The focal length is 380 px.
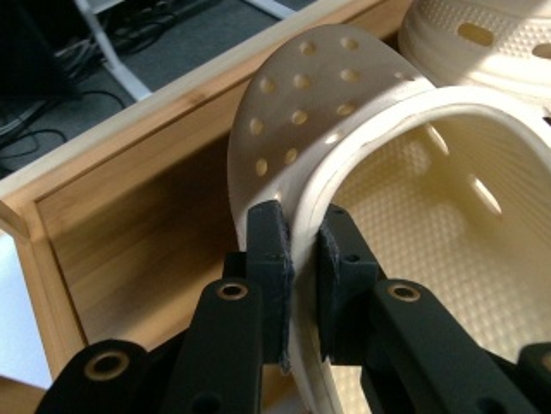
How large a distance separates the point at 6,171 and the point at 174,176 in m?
1.537

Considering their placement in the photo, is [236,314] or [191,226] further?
[191,226]

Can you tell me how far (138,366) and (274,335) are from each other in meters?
0.031

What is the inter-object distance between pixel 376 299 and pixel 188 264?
0.532 feet

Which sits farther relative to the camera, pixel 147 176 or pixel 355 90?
pixel 147 176

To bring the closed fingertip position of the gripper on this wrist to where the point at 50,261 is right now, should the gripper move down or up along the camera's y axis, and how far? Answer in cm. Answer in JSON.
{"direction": "down", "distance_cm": 2.6}

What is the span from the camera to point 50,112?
1.614 metres

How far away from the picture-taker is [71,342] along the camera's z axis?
0.637ft

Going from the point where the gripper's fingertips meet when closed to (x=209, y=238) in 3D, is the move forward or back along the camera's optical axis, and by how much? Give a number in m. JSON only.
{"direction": "forward", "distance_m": 0.109}

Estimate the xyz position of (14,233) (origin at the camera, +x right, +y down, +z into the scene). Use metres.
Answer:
(-0.166, 0.017, 0.230)

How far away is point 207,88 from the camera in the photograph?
1.001 ft

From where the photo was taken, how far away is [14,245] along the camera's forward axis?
249 mm

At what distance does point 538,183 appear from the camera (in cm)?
11.0

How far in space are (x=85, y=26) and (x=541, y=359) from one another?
197.7 centimetres

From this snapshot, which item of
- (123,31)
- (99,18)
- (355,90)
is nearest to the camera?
(355,90)

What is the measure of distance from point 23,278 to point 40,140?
1562mm

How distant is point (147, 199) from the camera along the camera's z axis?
9.77 inches

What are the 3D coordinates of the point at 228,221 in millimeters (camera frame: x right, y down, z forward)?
(-29, 9, 229)

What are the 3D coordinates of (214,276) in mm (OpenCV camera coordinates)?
(-34, 39, 208)

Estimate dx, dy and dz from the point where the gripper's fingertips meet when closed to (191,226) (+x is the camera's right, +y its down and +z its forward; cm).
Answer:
(-5.7, 0.5, 11.6)

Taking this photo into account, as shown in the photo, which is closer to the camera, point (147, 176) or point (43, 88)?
point (147, 176)

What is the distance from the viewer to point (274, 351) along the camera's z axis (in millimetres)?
79

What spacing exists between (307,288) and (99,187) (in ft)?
0.724

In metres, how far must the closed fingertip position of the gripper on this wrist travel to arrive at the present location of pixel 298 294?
0.029

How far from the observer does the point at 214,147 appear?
0.877ft

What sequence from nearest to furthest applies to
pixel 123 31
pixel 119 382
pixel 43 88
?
pixel 119 382 < pixel 43 88 < pixel 123 31

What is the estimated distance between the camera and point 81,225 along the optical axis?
243 mm
